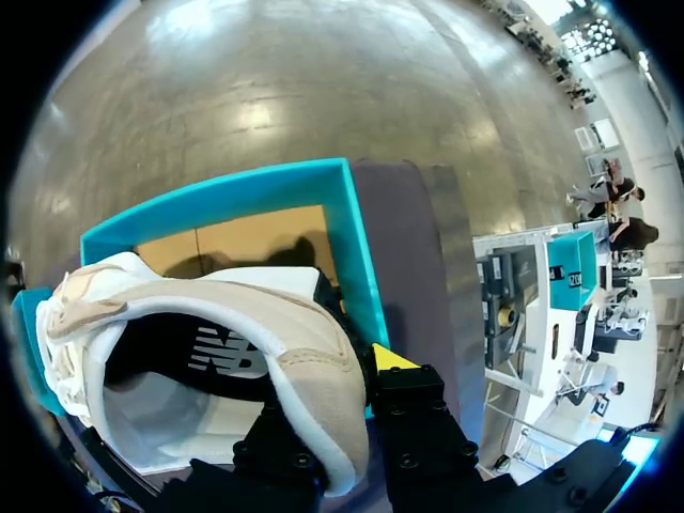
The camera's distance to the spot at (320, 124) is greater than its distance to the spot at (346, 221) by 91.2 cm.
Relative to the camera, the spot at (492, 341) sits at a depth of 103.0 cm.
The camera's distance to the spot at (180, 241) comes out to 27.3 cm.
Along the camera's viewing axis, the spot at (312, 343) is 7.4 cm out.
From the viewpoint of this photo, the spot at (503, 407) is 164.3 cm away.
